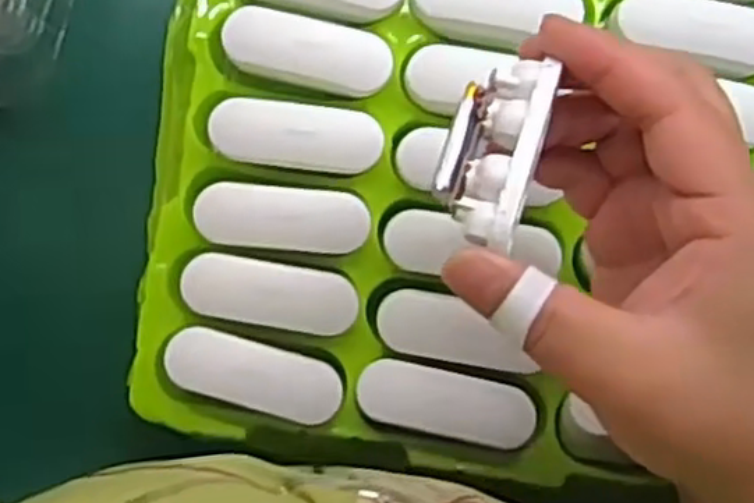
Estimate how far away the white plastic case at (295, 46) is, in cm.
36.5
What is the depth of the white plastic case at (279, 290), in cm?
36.0
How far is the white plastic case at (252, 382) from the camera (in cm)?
35.6
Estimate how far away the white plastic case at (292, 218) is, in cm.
36.2
